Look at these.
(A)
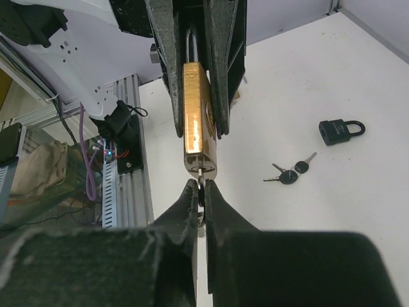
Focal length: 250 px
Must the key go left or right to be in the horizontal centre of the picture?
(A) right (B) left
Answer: (B)
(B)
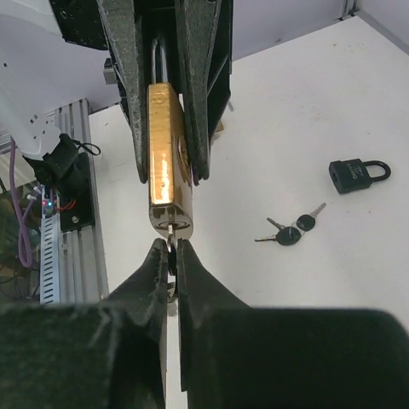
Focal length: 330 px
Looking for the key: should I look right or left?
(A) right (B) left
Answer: (A)
